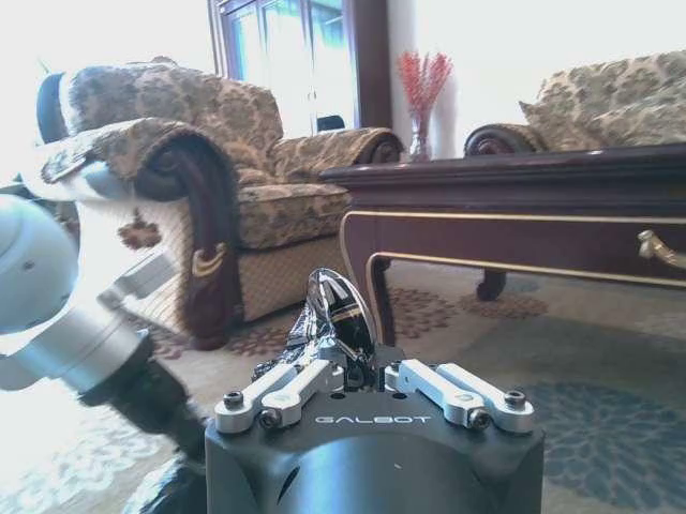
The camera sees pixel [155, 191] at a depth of 1.1 m.
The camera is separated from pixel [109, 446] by 0.8 m.
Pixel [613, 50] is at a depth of 2.3 m.
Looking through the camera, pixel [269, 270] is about 1.4 m away.
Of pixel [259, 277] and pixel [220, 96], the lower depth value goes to pixel [259, 277].
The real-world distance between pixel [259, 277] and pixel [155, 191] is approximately 0.4 m.
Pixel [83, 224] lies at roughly 1.5 m from the camera.
